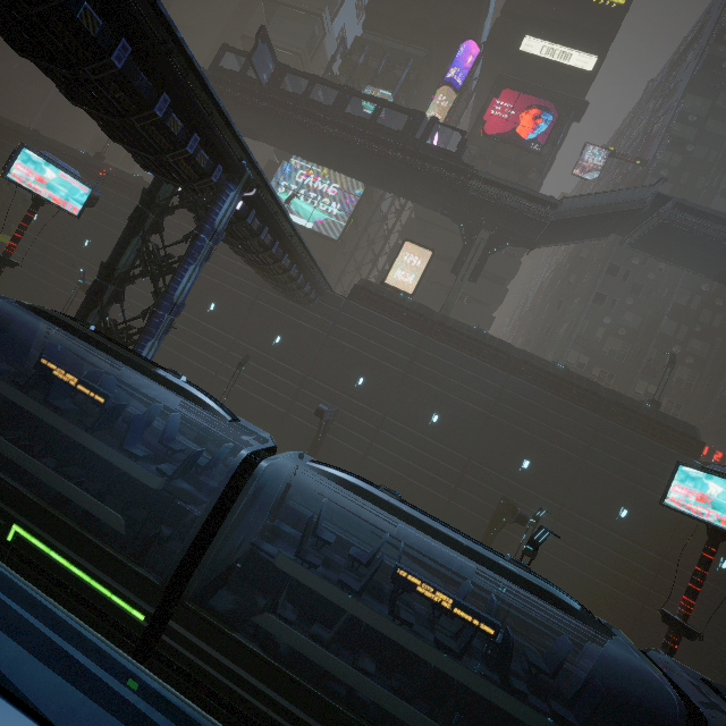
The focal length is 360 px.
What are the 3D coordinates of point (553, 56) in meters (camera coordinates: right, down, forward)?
(19.38, -31.30, 37.03)

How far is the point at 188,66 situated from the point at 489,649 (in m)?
15.2

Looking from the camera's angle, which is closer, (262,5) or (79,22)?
(79,22)

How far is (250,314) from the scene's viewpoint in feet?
86.2

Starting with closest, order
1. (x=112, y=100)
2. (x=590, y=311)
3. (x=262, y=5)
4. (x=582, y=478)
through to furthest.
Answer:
1. (x=112, y=100)
2. (x=582, y=478)
3. (x=590, y=311)
4. (x=262, y=5)

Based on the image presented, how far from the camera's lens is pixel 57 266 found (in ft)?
93.8

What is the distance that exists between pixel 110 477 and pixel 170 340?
788 inches

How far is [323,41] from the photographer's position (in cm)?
4938

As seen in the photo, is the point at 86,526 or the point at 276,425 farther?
the point at 276,425

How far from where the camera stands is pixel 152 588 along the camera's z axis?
6500mm

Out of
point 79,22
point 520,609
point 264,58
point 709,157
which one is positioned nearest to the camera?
point 79,22

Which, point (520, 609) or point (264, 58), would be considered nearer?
point (520, 609)

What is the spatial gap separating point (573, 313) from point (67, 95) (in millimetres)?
37375

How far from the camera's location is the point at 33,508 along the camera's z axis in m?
6.99

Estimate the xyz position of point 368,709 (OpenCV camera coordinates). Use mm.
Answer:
(92, 6254, 6551)

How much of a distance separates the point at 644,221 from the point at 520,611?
2768 centimetres

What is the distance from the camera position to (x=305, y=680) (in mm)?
6016

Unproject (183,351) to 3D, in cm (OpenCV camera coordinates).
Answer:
(-1303, -86, 2630)

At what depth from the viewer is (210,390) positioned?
1018 inches

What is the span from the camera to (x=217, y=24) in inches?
1914

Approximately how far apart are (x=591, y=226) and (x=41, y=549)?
110ft

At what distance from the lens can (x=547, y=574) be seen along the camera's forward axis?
21703 mm

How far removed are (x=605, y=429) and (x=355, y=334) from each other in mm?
16688
